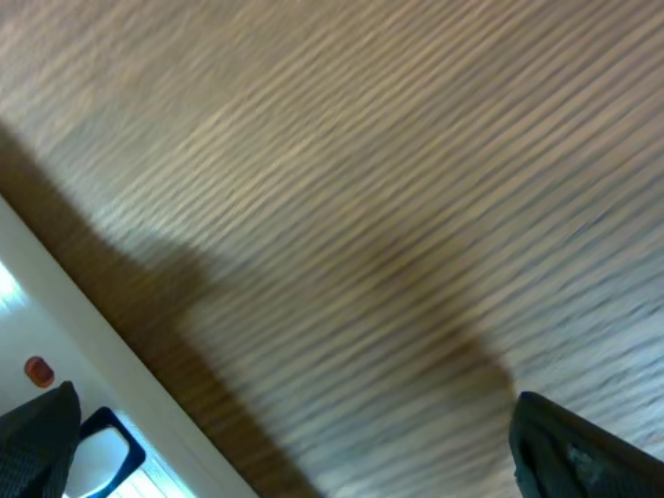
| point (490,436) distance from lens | 4.1 in |
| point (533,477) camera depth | 3.5 in |
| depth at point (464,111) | 3.9 in |
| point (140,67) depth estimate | 4.3 in |
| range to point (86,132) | 4.4 in |
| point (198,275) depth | 4.4 in |
